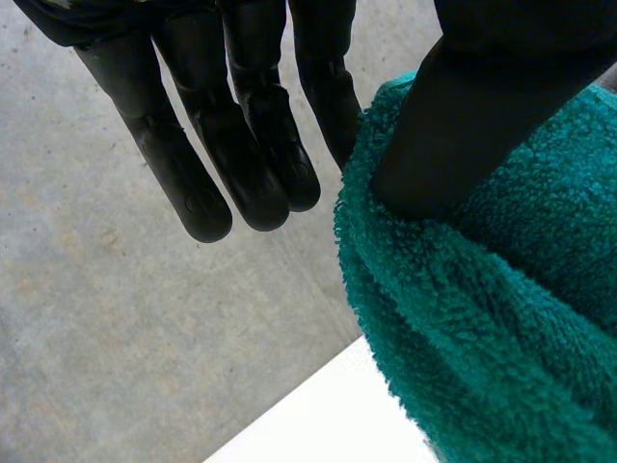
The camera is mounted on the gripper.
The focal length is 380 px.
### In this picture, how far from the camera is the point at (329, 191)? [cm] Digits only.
75.2

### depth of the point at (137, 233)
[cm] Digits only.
65.3

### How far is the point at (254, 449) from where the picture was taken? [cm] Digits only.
58.8

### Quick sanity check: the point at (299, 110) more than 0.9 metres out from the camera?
no

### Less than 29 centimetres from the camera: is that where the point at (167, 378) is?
no

